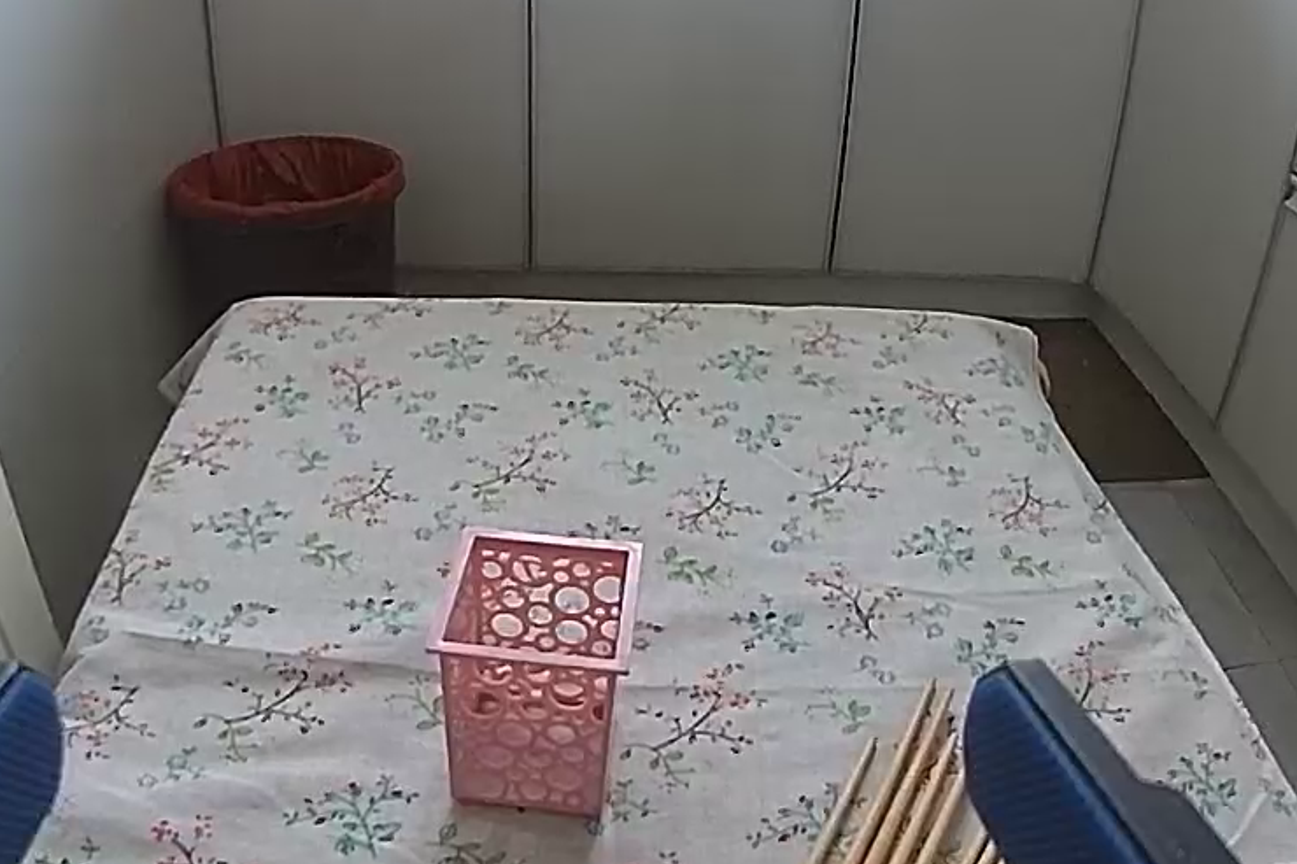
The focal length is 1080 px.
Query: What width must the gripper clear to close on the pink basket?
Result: Roughly 6.8 cm.
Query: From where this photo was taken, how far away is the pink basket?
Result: Roughly 41.1 cm.
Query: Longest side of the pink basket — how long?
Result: Roughly 11.8 cm.
